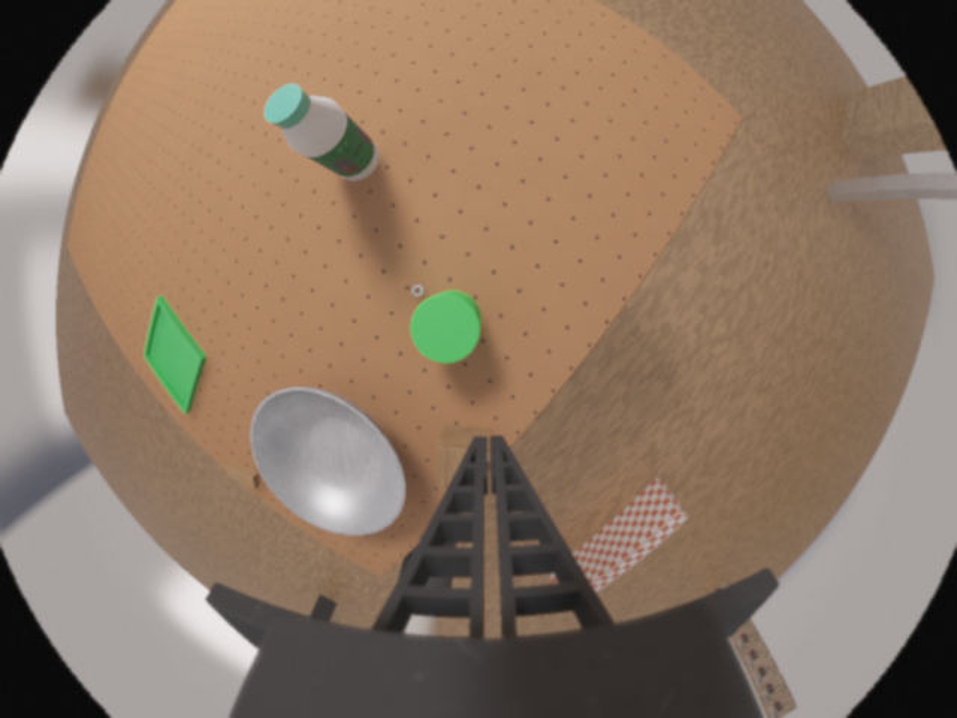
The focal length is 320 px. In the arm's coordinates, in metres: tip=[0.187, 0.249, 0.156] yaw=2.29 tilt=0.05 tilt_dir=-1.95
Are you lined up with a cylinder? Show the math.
Cylinder: at (446, 326)
Going straight down, the gripper lands at: (489, 337)
Offset right in the picture ≈ -0.033 m
Offset up in the picture ≈ 0.021 m
Picture right, in the arm's axes = (cos(yaw), sin(yaw)) = (cos(2.29), sin(2.29)) = (-0.659, 0.752)
Picture up, in the arm's axes = (-sin(yaw), cos(yaw)) = (-0.752, -0.659)
Move = offset right * picture right + offset up * picture up = -0.033 * (-0.659, 0.752) + 0.021 * (-0.752, -0.659) = (0.006, -0.039) m
Target = tip + move = (0.187, 0.249) + (0.006, -0.039) = (0.193, 0.210) m
Length of the move = sqrt(0.006^2 + (-0.039)^2) = 0.039 m
Lined up (within 0.02 m)? 0.039 >= 0.02, so no
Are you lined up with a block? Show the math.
Block: at (455, 450)
Going straight down, the gripper lands at: (489, 337)
Offset right in the picture ≈ -0.034 m
Offset up in the picture ≈ -0.094 m
Picture right, in the arm's axes = (cos(yaw), sin(yaw)) = (cos(2.29), sin(2.29)) = (-0.659, 0.752)
Picture up, in the arm's axes = (-sin(yaw), cos(yaw)) = (-0.752, -0.659)
Move = offset right * picture right + offset up * picture up = -0.034 * (-0.659, 0.752) + (-0.094) * (-0.752, -0.659) = (0.093, 0.036) m
Target = tip + move = (0.187, 0.249) + (0.093, 0.036) = (0.280, 0.285) m
Length of the move = sqrt(0.093^2 + 0.036^2) = 0.100 m
Lined up (within 0.02 m)? 0.100 >= 0.02, so no
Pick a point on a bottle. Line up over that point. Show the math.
Bottle: at (322, 132)
Going straight down, the gripper lands at: (489, 337)
Offset right in the picture ≈ -0.109 m
Offset up in the picture ≈ 0.174 m
Picture right, in the arm's axes = (cos(yaw), sin(yaw)) = (cos(2.29), sin(2.29)) = (-0.659, 0.752)
Picture up, in the arm's axes = (-sin(yaw), cos(yaw)) = (-0.752, -0.659)
Move = offset right * picture right + offset up * picture up = -0.109 * (-0.659, 0.752) + 0.174 * (-0.752, -0.659) = (-0.059, -0.197) m
Target = tip + move = (0.187, 0.249) + (-0.059, -0.197) = (0.128, 0.052) m
Length of the move = sqrt((-0.059)^2 + (-0.197)^2) = 0.206 m
Lined up before moving (within 0.02 m)? 0.206 >= 0.02, so no
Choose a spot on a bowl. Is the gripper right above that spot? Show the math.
Bowl: at (328, 461)
Going straight down, the gripper lands at: (489, 337)
Offset right in the picture ≈ -0.200 m
Offset up in the picture ≈ -0.143 m
Picture right, in the arm's axes = (cos(yaw), sin(yaw)) = (cos(2.29), sin(2.29)) = (-0.659, 0.752)
Picture up, in the arm's axes = (-sin(yaw), cos(yaw)) = (-0.752, -0.659)
Move = offset right * picture right + offset up * picture up = -0.200 * (-0.659, 0.752) + (-0.143) * (-0.752, -0.659) = (0.239, -0.056) m
Target = tip + move = (0.187, 0.249) + (0.239, -0.056) = (0.426, 0.193) m
Length of the move = sqrt(0.239^2 + (-0.056)^2) = 0.245 m
Lined up (within 0.02 m)? 0.245 >= 0.02, so no
